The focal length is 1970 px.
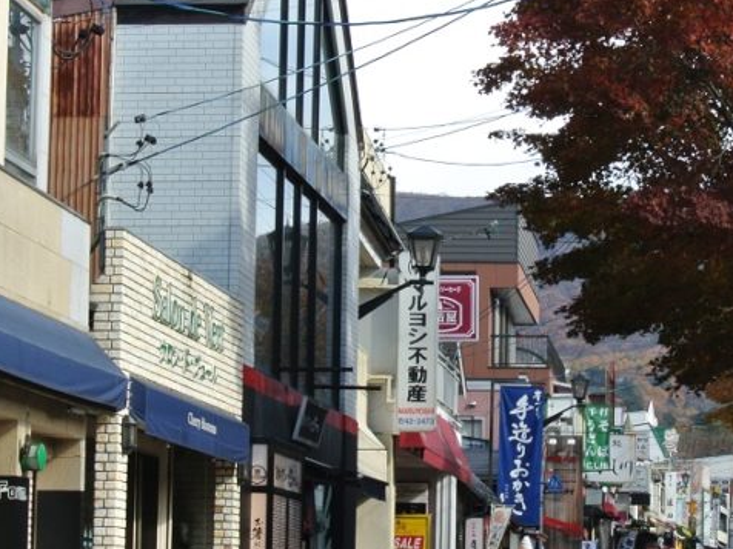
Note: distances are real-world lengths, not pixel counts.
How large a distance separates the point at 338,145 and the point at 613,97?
8.04 m

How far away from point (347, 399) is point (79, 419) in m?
13.4

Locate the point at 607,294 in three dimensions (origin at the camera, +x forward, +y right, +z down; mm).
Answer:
(24874, 3058, 251)

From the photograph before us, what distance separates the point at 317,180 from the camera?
27.8m

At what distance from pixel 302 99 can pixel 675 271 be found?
21.7 feet

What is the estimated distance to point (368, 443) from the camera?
33.1 metres

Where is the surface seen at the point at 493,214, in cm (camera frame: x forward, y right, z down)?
(6261, 404, -191)

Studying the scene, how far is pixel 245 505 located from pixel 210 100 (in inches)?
192

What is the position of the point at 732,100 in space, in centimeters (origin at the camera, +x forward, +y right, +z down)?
(2310, 432, -206)

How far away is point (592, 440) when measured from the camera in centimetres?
6880

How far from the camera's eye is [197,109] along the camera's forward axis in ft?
75.6

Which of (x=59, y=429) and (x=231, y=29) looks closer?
(x=59, y=429)

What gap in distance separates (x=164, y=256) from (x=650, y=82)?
6357 mm

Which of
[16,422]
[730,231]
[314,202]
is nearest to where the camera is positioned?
[16,422]

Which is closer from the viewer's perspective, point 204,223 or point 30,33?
point 30,33

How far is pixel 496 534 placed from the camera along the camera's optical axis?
136ft

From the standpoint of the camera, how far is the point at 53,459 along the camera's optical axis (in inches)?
694

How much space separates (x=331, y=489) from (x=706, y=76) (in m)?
10.4

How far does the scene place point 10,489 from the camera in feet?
52.9

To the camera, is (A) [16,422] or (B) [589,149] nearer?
(A) [16,422]

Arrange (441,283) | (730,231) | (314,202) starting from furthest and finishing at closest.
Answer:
(441,283)
(314,202)
(730,231)

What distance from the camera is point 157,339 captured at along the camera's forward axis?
19732 millimetres

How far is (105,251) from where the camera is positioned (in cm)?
1873
